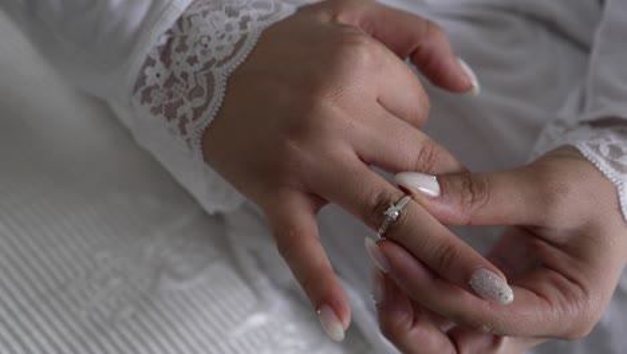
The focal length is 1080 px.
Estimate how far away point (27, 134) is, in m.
0.49
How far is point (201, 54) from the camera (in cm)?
45.6
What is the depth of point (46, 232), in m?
0.45
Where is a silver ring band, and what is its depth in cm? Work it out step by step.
Position in the image: (393, 213)
Edge pixels: (378, 233), (407, 195)
Span in the image = √((407 - 378)² + (233 - 195)²) = 48 px
Actual span ≈ 1.8 cm
Depth = focal length × actual span / span in the image = 1080 × 1.8 / 48 = 40.5 cm
